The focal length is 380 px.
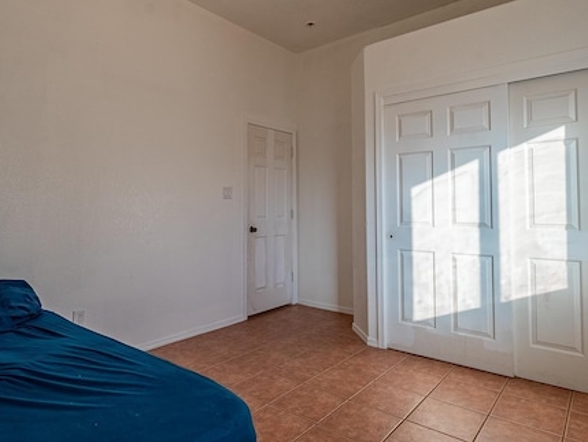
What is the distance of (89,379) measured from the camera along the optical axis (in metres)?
1.41

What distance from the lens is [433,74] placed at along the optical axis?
292 centimetres

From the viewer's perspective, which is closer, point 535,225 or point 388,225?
point 535,225

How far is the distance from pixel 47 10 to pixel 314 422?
3.17 m

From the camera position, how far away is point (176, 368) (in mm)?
1545

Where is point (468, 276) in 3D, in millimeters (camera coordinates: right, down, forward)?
(1277, 397, 2886)

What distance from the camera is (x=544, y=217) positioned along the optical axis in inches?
103

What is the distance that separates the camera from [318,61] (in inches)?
177

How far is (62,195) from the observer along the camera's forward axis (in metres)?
2.68

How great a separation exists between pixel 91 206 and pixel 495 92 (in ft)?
10.0

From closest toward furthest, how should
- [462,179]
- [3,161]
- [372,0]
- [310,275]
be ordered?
1. [3,161]
2. [462,179]
3. [372,0]
4. [310,275]

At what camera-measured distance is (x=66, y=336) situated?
1872 mm

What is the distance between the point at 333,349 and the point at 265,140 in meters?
2.32

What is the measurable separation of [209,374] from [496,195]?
2.40 m

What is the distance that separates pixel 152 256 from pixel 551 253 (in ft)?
9.72

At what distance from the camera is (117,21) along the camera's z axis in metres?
2.93

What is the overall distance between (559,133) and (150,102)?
3.07 metres

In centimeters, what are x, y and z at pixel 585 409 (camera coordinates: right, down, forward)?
(168, 108, 233)

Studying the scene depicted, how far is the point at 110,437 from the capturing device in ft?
3.55

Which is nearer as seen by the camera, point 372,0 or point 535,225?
point 535,225

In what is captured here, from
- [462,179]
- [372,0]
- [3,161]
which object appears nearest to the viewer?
[3,161]

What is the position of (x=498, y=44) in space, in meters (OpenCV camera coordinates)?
(1.44, -1.25, 2.65)

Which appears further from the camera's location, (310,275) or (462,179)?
(310,275)
